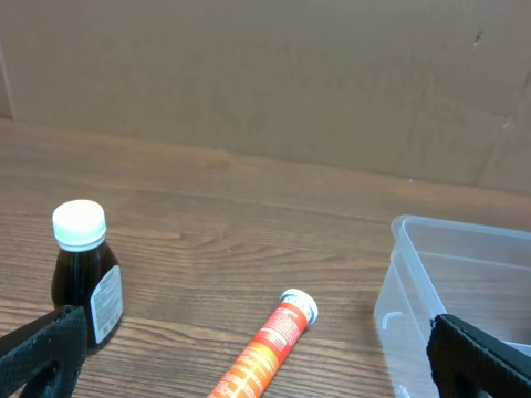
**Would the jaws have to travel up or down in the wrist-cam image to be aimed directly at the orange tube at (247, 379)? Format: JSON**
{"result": "down"}

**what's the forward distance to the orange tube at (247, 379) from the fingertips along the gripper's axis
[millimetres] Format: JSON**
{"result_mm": 84}

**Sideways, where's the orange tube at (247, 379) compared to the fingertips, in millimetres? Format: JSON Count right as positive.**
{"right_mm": -6}

